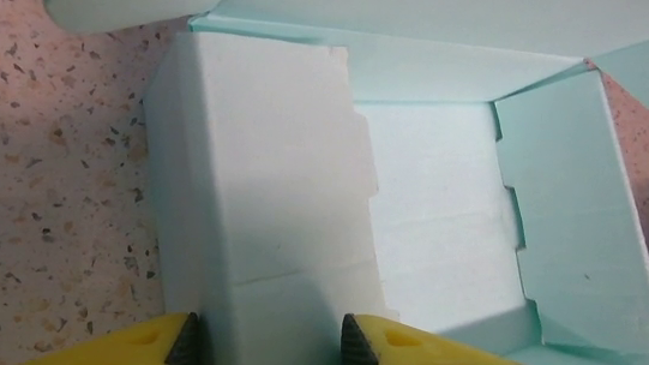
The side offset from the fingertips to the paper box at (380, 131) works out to 3.8 centimetres right.
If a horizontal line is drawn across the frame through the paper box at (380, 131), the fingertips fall below it.
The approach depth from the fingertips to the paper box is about 8.7 centimetres.
